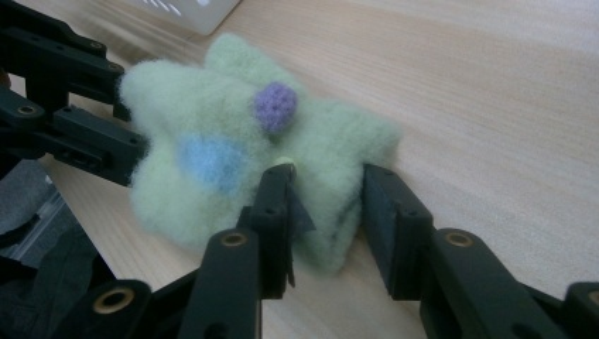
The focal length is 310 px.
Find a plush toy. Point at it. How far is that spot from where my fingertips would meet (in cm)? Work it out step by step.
Where the fingertips would meet: at (323, 187), depth ~ 11.2 cm
Plush toy: at (228, 116), depth ~ 9.7 cm
Forward = object depth - fingertip depth = 9.7 - 11.2 = -1.5 cm
Right of the fingertips ~ -3.1 cm
Down from the fingertips ~ -2.3 cm
Distance = sqrt(forward**2 + right**2 + down**2) = sqrt((-1.5)**2 + (-3.1)**2 + (-2.3)**2) = 4.1 cm
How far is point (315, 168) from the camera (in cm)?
9.7
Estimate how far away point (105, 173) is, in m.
0.114
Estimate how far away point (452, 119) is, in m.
0.123
